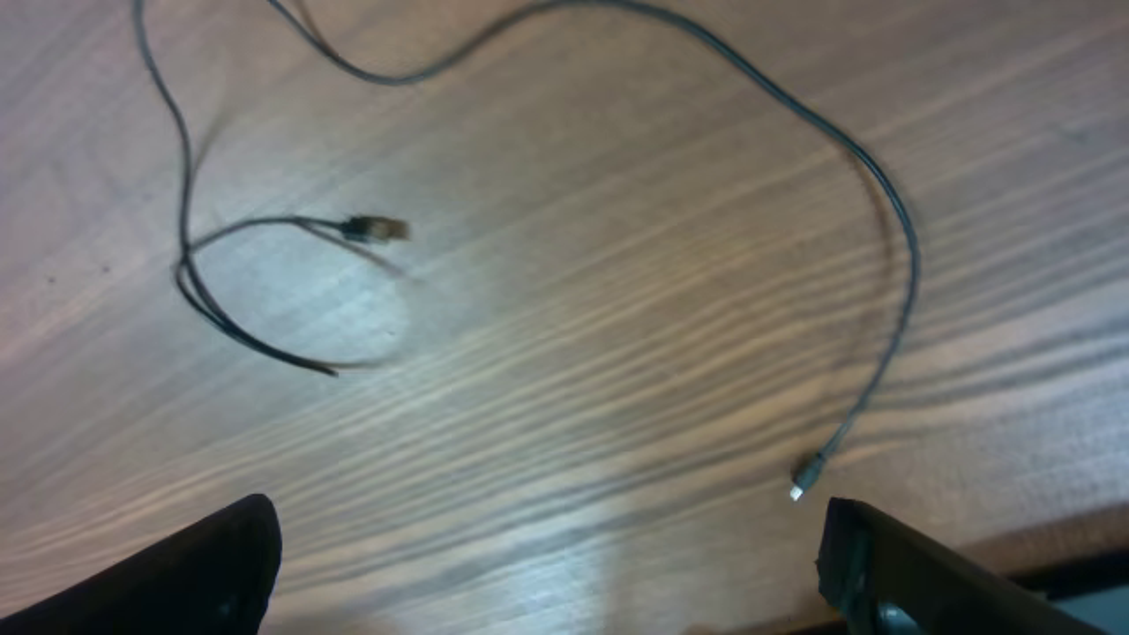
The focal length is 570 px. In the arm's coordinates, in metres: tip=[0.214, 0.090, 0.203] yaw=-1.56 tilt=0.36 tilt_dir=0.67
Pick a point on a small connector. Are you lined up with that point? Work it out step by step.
Small connector: pixel (366, 228)
Spot straight below the gripper: (653, 325)
Error right in the picture: about -0.169 m
Error up in the picture: about 0.050 m
Picture right, in the arm's axes = (cos(yaw), sin(yaw)) = (cos(-1.56), sin(-1.56)) = (0.011, -1.000)
Picture up, in the arm's axes = (-sin(yaw), cos(yaw)) = (1.000, 0.011)
Move = error right * picture right + error up * picture up = -0.169 * (0.011, -1.000) + 0.050 * (1.000, 0.011) = (0.048, 0.170) m
Goal = tip + move = (0.214, 0.090) + (0.048, 0.170) = (0.262, 0.260) m
Length of the move = sqrt(0.048^2 + 0.170^2) = 0.177 m
Lined up (within 0.02 m)? 0.177 >= 0.02, so no
